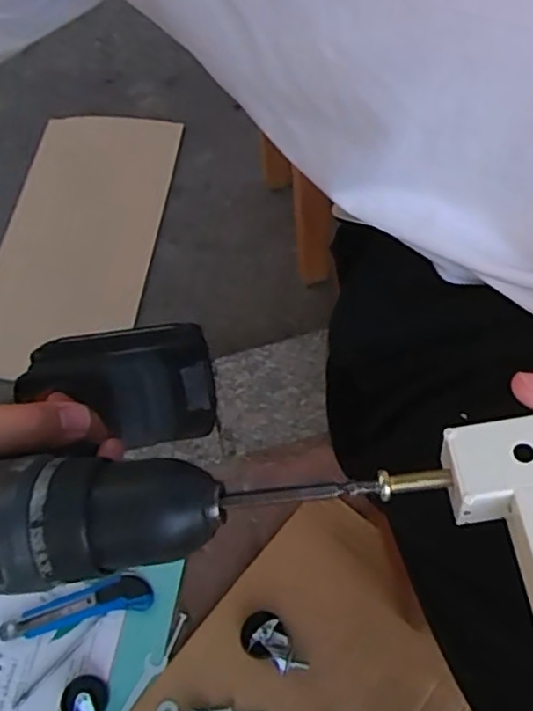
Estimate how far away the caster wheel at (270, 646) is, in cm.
66.1
